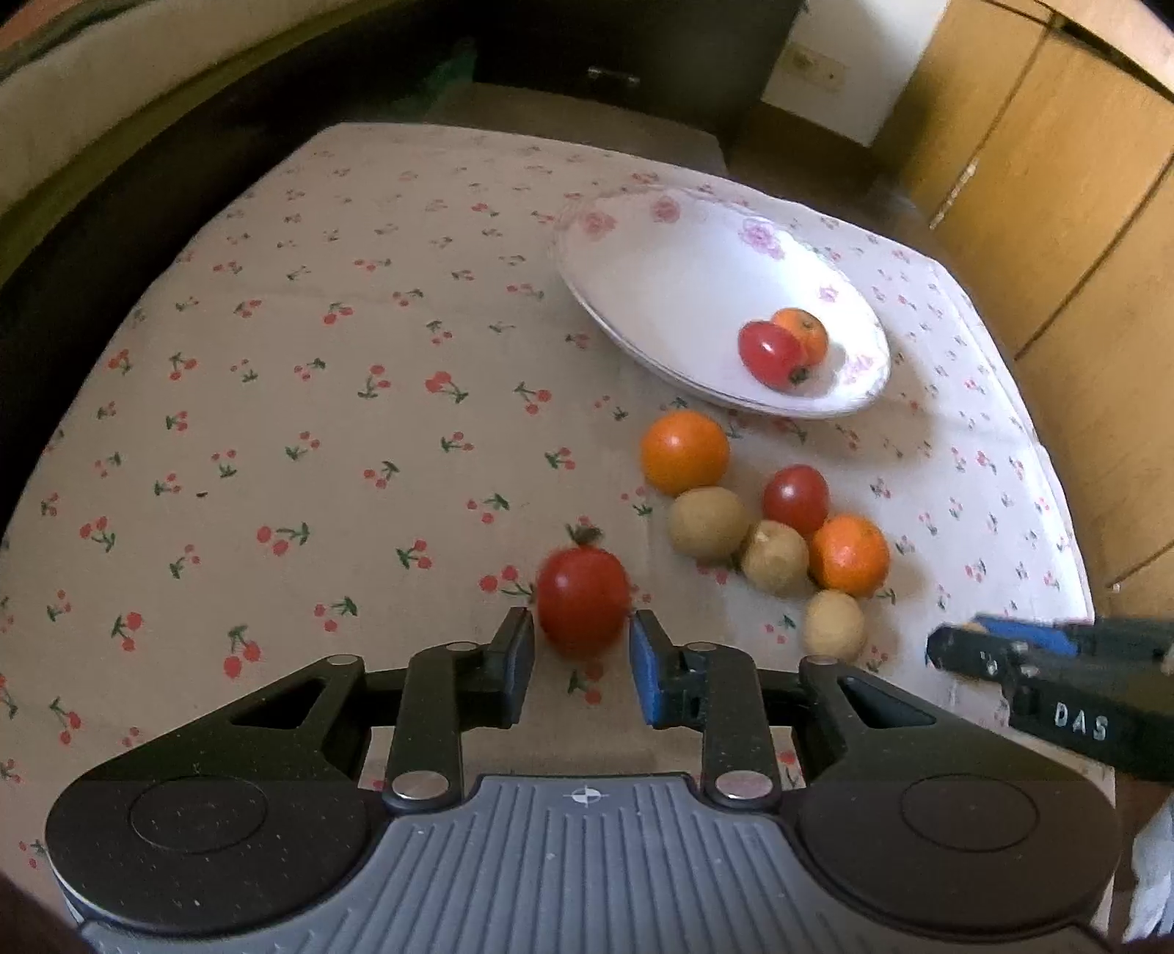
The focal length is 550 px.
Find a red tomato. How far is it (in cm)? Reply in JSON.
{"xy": [582, 601], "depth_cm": 15.4}
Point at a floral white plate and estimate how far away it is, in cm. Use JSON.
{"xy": [660, 293], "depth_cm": 28.1}
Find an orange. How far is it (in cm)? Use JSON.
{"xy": [803, 335], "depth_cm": 25.6}
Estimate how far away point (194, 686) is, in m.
0.14
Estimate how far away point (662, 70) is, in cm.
78.3
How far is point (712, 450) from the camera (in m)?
0.20
